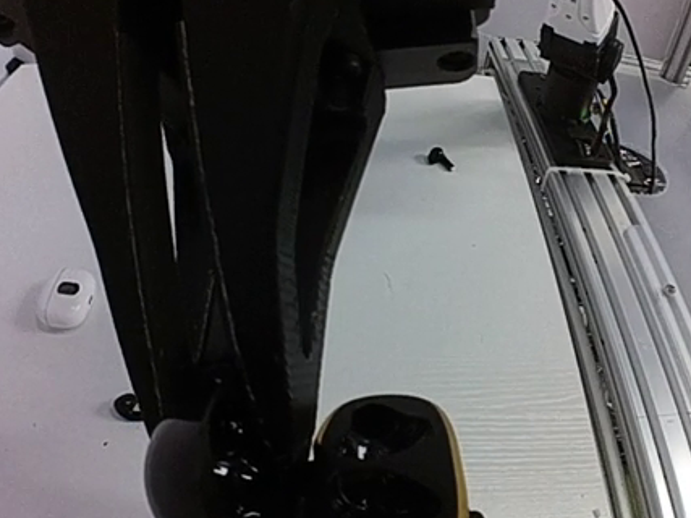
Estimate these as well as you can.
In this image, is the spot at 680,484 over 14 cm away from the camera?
yes
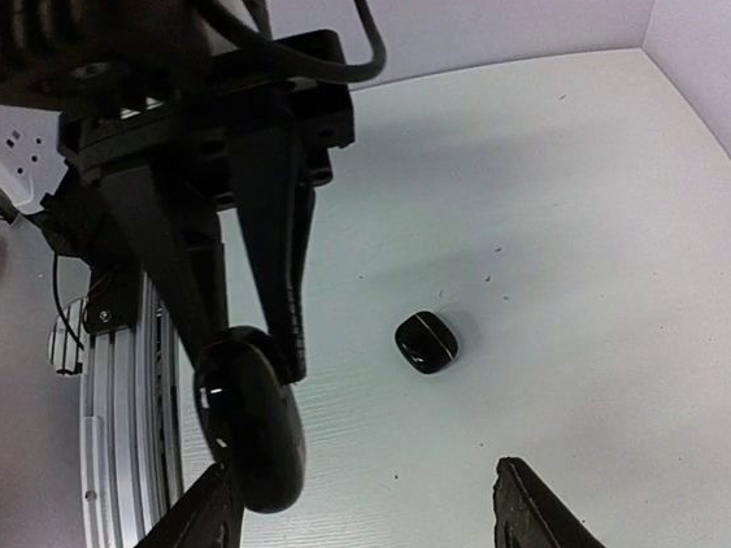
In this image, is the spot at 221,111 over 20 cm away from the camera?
no
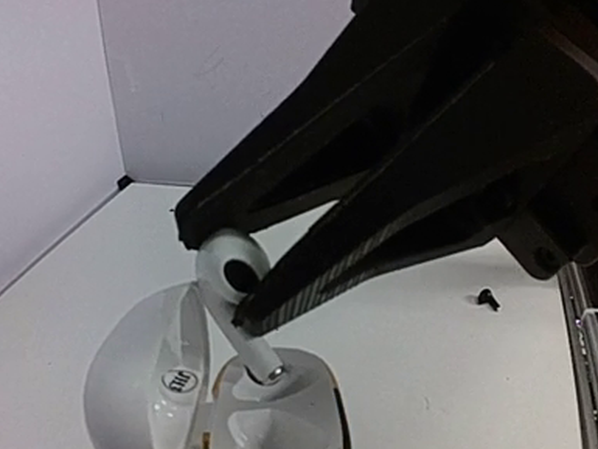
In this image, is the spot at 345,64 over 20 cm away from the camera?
no
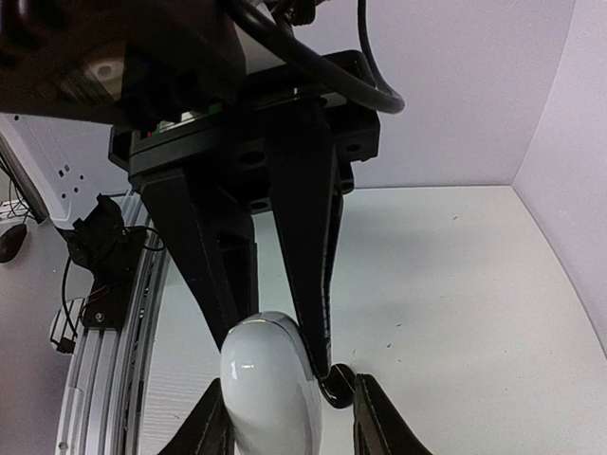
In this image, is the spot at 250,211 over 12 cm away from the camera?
yes
